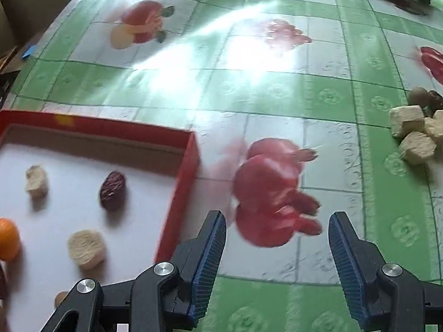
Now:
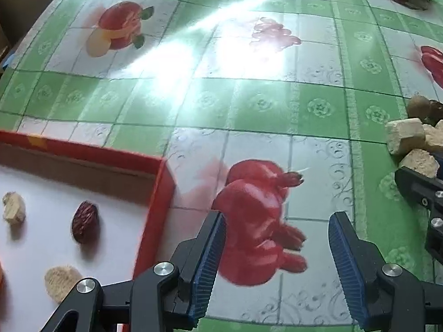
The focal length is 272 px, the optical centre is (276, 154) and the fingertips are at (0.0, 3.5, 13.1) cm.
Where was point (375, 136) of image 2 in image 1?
[380, 121]
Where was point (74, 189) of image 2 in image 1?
[100, 163]
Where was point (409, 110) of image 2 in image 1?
[410, 100]
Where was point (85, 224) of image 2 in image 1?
[114, 191]
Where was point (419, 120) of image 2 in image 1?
[419, 107]
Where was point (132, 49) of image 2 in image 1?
[155, 43]
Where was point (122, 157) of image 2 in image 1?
[153, 132]
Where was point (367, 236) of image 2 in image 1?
[375, 207]
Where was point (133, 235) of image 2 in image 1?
[161, 203]
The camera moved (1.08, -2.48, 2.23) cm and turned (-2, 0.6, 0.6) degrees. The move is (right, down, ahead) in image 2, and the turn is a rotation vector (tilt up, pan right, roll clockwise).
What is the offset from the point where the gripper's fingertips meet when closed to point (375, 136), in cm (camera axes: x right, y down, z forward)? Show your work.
In image 1: (380, 121)
Lens distortion: small
Corrected for the turn = (380, 121) rotated by (2, -0.6, -0.6) degrees = (377, 110)
Shift in y = 110 - 136 = -26 px
Pixels from centre = 110 - 154 = -44 px
Depth = (focal length * move down - pixels from centre * move ahead) / shift = (272 * (-2.48) - (-44) * 2.23) / (-26) = (-674.56 - (-98.12)) / (-26) = -576.44 / (-26) = 22.2 cm
Right of the camera ≈ 8.5 cm
Down from the camera ≈ -1.6 cm
Offset = (right, down, depth) - fingertips = (8.5, -1.6, 22.2) - (0.0, 3.5, 13.1) = (8.5, -5.1, 9.1) cm
Would the fingertips close on that exact spot? no
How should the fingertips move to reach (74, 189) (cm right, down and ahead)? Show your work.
In image 1: (100, 163)
Lens distortion: too large to triangulate
Estimated depth ≈ 16.8 cm
Right of the camera ≈ -15.7 cm
Down from the camera ≈ 2.7 cm
Offset = (right, down, depth) - fingertips = (-15.7, 2.7, 16.8) - (0.0, 3.5, 13.1) = (-15.7, -0.8, 3.7) cm
Would the fingertips close on that exact spot? no
